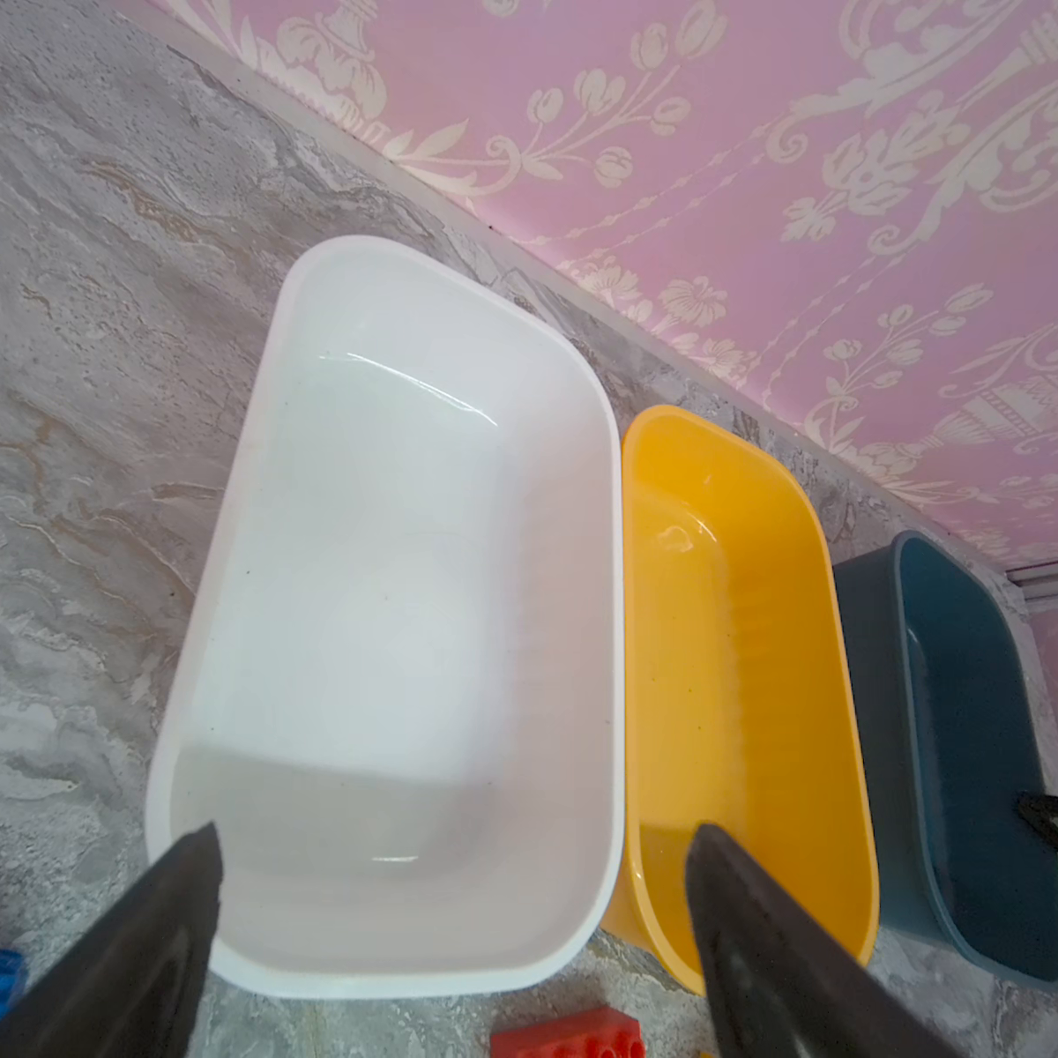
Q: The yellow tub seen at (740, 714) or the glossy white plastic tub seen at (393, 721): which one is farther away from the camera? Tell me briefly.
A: The yellow tub sits farther back.
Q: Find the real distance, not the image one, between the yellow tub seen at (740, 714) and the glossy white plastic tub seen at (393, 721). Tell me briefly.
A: approx 22.3 centimetres
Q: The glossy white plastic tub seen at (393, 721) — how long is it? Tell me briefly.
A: About 24.7 centimetres.
